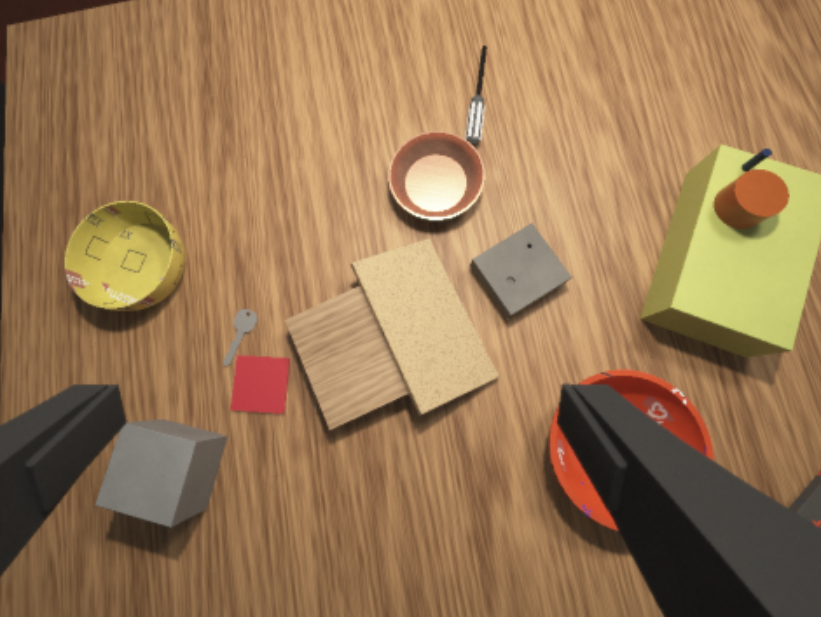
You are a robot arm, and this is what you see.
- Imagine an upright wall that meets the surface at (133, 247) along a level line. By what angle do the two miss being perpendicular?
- approx. 0 deg
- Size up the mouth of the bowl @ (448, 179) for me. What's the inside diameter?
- approx. 3.2 inches
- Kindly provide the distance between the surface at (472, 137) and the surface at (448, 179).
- approx. 1.7 inches
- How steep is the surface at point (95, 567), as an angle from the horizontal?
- approx. 0 deg
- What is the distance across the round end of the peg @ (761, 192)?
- approx. 1.4 inches
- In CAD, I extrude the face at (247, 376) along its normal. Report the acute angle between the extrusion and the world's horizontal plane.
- approx. 90 deg
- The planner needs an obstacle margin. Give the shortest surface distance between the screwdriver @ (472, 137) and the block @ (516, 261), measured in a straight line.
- approx. 3.6 inches
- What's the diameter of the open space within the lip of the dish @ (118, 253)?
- approx. 3.7 inches
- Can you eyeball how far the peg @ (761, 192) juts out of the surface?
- approx. 1.0 inches
